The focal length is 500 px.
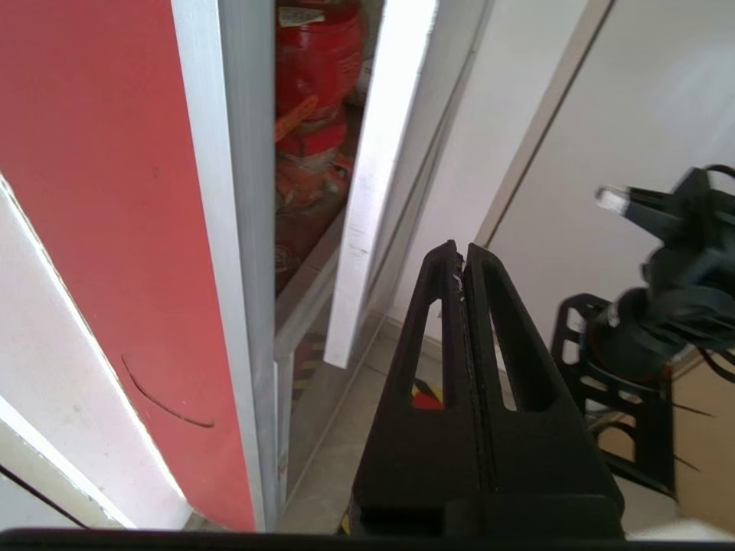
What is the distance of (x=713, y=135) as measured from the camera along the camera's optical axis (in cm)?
79.4

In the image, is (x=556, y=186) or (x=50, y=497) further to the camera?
(x=556, y=186)

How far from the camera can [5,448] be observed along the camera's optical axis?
0.520 m

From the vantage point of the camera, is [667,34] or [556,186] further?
[556,186]

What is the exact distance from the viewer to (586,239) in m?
1.016

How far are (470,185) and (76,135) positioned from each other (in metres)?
0.810

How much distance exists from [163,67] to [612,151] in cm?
84.1

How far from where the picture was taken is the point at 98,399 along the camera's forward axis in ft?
1.865

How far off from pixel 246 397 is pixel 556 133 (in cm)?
71.0

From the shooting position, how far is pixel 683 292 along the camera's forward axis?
404 millimetres

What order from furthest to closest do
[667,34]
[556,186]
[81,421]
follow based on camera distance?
[556,186], [667,34], [81,421]

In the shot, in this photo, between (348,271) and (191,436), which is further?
(191,436)

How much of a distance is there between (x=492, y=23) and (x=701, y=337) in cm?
58.0

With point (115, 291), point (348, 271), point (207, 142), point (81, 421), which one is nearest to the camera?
point (207, 142)

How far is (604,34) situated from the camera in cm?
74.4

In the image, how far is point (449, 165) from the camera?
3.269 feet

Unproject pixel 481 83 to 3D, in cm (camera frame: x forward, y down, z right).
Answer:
(84.8, -33.4, 19.9)

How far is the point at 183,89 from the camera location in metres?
0.244

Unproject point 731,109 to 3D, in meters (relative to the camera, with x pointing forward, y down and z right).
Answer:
(0.754, -0.272, 0.595)

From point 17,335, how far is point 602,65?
846 mm

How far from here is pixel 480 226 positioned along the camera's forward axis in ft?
3.526

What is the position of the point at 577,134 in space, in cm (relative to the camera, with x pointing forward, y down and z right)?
(86.4, -25.5, 38.0)

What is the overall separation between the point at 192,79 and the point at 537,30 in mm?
690
